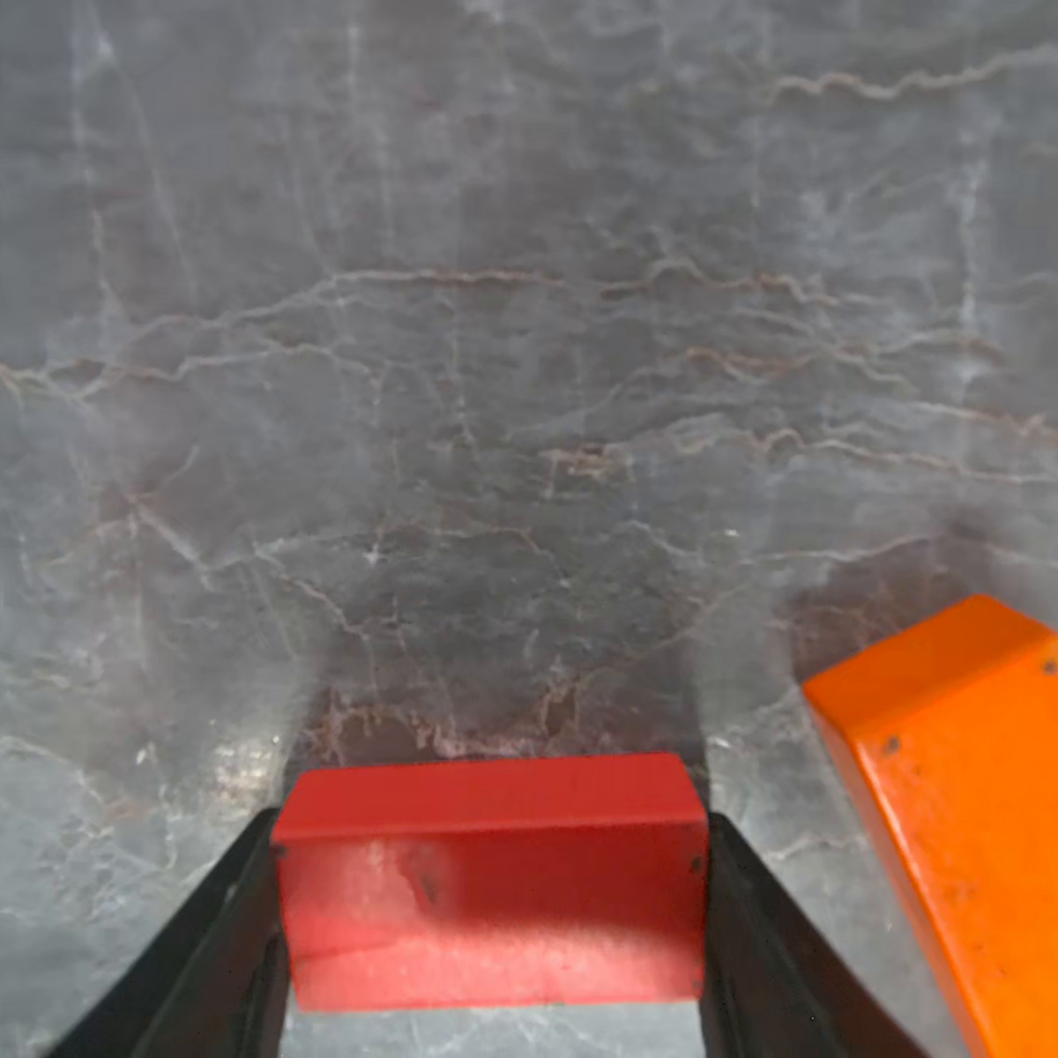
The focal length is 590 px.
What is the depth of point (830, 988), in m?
0.06
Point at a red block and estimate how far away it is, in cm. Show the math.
Pixel: (479, 883)
Opposite edges: (281, 892), (705, 875)
Size in pixels = √((705 - 281)² + (892 - 875)²) = 424 px
True size ≈ 6.0 cm
Distance = focal length × true size / size in pixels = 590 × 6.0 / 424 = 8.3 cm
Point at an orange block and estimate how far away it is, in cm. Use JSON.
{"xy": [955, 721], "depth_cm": 7.7}
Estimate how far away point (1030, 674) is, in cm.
7.6
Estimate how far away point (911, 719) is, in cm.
7.7
